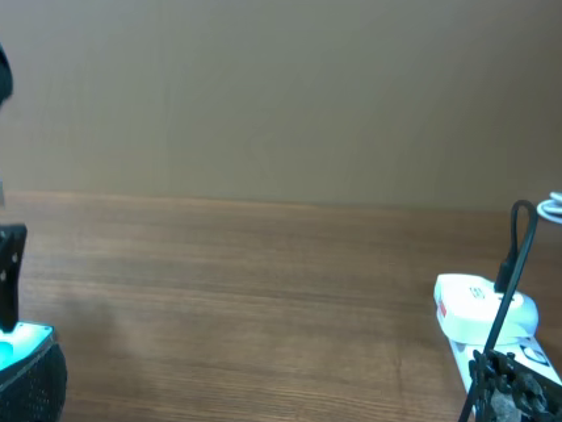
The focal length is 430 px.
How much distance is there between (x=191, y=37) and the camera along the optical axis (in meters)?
0.56

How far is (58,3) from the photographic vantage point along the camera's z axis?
1.827ft

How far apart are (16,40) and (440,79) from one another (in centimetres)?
58.0

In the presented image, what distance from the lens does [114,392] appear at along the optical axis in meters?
0.32

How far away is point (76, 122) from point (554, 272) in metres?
0.66

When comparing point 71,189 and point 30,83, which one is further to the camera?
point 71,189

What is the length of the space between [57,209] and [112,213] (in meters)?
0.09

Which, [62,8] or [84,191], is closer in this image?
[62,8]

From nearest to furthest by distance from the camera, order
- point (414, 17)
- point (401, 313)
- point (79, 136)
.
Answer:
point (401, 313) < point (414, 17) < point (79, 136)

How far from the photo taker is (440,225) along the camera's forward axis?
583 mm

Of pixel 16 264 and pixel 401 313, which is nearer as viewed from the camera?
pixel 16 264

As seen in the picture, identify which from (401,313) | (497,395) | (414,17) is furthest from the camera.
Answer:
(414,17)

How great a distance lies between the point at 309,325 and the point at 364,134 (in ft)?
1.01

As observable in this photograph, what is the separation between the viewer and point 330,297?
431 mm

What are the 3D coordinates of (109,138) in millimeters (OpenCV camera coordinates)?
(-256, -108, 631)

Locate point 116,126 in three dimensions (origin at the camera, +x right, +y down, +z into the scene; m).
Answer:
(-0.243, -0.124, 0.622)

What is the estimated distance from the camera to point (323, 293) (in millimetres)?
437

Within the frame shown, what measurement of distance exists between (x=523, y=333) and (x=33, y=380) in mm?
354

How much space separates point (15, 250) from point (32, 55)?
0.41m

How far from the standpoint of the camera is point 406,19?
53.3cm

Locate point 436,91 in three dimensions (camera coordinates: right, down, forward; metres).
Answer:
(0.205, -0.157, 0.566)

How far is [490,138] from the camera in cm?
58.6

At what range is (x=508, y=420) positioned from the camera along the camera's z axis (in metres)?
0.08
